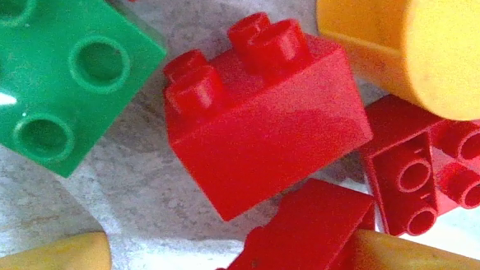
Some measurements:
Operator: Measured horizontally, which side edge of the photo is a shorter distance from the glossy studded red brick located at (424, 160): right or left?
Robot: right
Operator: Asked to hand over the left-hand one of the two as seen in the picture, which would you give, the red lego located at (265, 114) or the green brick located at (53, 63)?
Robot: the green brick
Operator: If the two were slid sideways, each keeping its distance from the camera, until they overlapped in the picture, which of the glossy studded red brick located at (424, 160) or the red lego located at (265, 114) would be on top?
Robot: the red lego
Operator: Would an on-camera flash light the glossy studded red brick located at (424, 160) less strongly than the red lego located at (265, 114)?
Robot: yes
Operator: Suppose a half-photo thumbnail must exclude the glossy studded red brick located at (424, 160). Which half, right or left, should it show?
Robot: left
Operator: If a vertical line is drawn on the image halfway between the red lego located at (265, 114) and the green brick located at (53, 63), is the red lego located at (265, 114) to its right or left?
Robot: right
